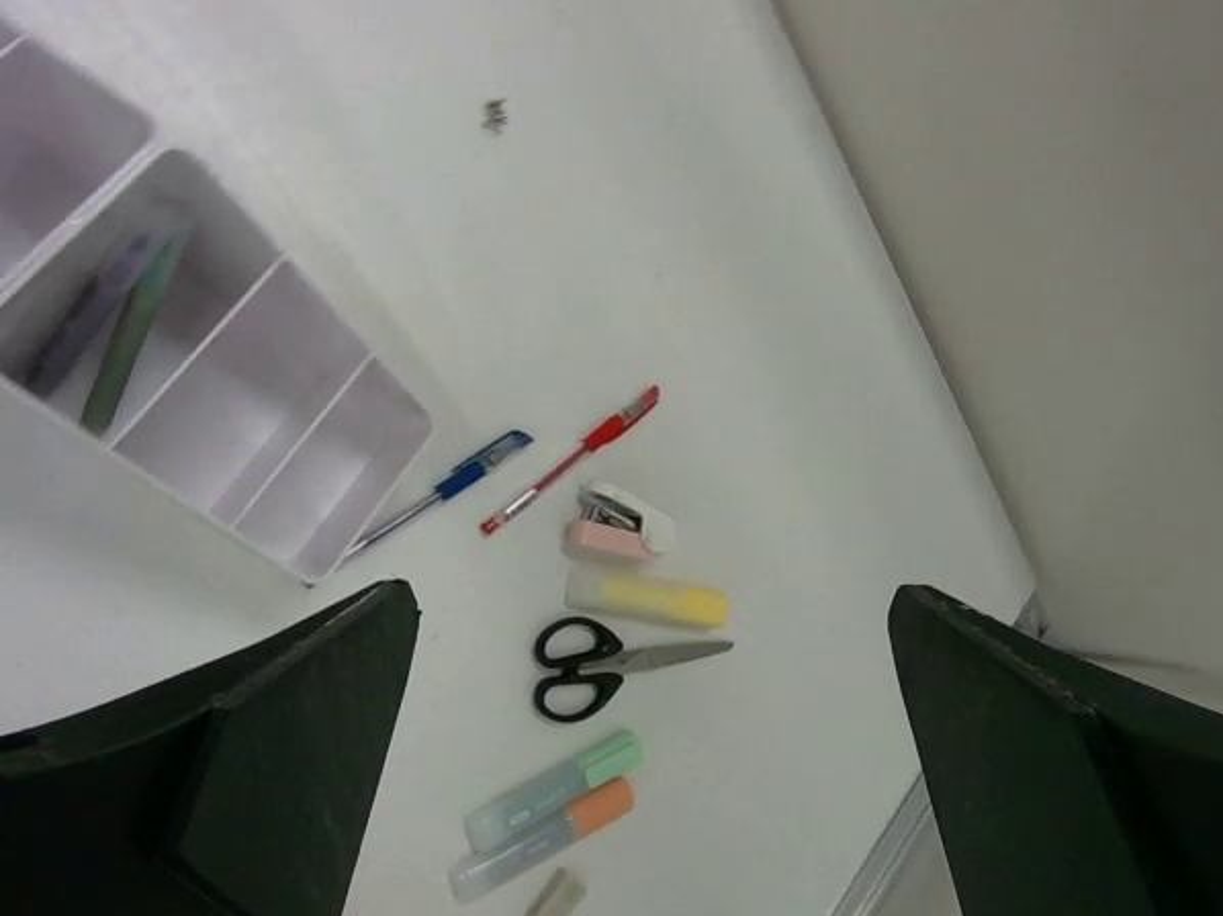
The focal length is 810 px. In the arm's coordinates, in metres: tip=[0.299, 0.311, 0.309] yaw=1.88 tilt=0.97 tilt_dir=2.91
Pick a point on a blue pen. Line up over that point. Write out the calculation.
Blue pen: at (493, 454)
Going straight down, the gripper lands at: (279, 497)
Error right in the picture ≈ 0.115 m
Error up in the picture ≈ 0.018 m
Picture right, in the arm's axes = (cos(yaw), sin(yaw)) = (cos(1.88), sin(1.88)) = (-0.304, 0.953)
Picture up, in the arm's axes = (-sin(yaw), cos(yaw)) = (-0.953, -0.304)
Move = error right × picture right + error up × picture up = 0.115 × (-0.304, 0.953) + 0.018 × (-0.953, -0.304) = (-0.052, 0.104) m
Goal = tip + move = (0.299, 0.311) + (-0.052, 0.104) = (0.247, 0.415) m
Length of the move = √((-0.052)² + 0.104²) = 0.116 m
Lined up to begin with (within 0.02 m)? 0.116 ≥ 0.02, so no
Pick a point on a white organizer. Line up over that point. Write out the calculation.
White organizer: at (260, 414)
Going straight down, the gripper lands at: (279, 497)
Error right in the picture ≈ -0.007 m
Error up in the picture ≈ 0.041 m
Picture right, in the arm's axes = (cos(yaw), sin(yaw)) = (cos(1.88), sin(1.88)) = (-0.304, 0.953)
Picture up, in the arm's axes = (-sin(yaw), cos(yaw)) = (-0.953, -0.304)
Move = error right × picture right + error up × picture up = -0.007 × (-0.304, 0.953) + 0.041 × (-0.953, -0.304) = (-0.037, -0.019) m
Goal = tip + move = (0.299, 0.311) + (-0.037, -0.019) = (0.262, 0.292) m
Length of the move = √((-0.037)² + (-0.019)²) = 0.042 m
Lined up to begin with (within 0.02 m)? 0.042 ≥ 0.02, so no
